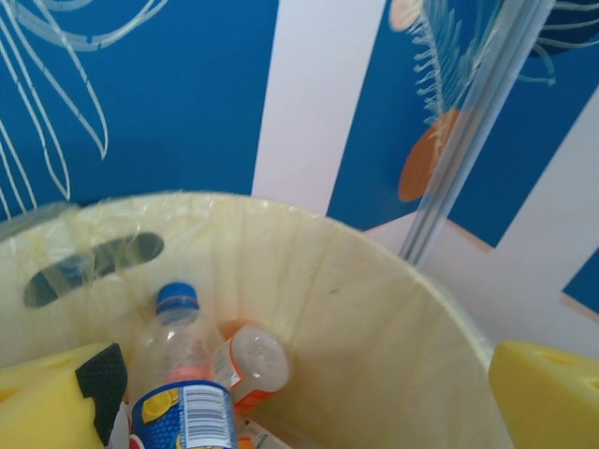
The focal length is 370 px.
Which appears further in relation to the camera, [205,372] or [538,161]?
[538,161]

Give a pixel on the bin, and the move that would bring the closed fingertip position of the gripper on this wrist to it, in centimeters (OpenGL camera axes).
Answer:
(374, 318), offset (5.2, -3.3, -17.0)

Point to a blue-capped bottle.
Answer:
(182, 373)

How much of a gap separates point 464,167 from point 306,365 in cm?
44.9

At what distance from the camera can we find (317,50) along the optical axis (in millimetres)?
327

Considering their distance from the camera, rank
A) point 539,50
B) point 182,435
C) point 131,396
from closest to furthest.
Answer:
1. point 182,435
2. point 131,396
3. point 539,50

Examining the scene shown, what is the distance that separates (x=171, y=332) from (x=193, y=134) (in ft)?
0.504

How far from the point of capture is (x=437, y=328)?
21.9 centimetres

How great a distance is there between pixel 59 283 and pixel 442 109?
504 mm

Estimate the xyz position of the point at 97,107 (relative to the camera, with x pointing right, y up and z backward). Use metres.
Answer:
(-0.133, 0.077, -0.240)

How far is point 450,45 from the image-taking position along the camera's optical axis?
451 millimetres

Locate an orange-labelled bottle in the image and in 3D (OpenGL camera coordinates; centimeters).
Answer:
(251,363), at (-3.8, -11.0, -28.9)

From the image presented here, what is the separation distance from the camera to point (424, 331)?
22.8 centimetres

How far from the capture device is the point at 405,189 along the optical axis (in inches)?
23.25

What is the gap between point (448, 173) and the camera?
61.9cm

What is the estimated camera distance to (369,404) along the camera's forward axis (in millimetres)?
271

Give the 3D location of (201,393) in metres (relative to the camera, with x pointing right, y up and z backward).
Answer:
(-0.055, -0.094, -0.203)

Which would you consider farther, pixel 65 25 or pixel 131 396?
pixel 131 396

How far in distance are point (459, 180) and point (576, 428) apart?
60.9 cm

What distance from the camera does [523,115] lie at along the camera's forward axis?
53.3 cm
